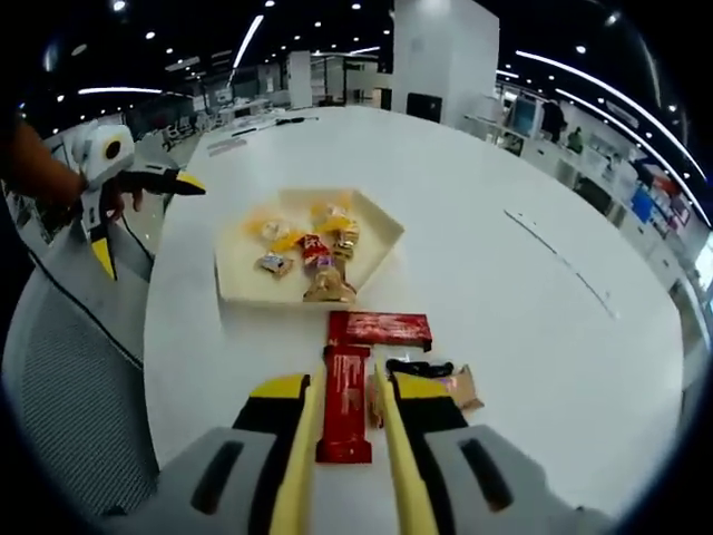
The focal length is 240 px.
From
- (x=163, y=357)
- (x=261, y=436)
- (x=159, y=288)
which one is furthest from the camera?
(x=159, y=288)

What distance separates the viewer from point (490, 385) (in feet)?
0.516

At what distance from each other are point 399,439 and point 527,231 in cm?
41.0

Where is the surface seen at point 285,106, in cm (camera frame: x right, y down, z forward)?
(-159.6, -399.7, 442.6)

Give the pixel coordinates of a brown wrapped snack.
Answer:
(451, 387)

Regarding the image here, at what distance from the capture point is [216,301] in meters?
0.220

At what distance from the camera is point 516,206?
1.241ft

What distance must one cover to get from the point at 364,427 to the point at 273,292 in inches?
5.91

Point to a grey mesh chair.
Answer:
(61, 368)

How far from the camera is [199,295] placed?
0.224m

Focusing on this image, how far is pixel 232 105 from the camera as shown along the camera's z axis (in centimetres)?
394.4

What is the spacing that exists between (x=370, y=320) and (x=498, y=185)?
1.591ft

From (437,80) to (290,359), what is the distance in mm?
3040

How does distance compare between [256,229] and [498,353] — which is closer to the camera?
[498,353]

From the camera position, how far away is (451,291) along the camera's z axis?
231 millimetres

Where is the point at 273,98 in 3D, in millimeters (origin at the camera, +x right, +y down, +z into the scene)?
(-1876, -4154, 4216)

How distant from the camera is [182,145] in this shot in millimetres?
4071

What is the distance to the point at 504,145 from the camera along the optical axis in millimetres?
2624

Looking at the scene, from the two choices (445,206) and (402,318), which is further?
(445,206)

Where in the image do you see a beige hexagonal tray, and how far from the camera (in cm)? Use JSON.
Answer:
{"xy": [379, 240], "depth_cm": 27.0}
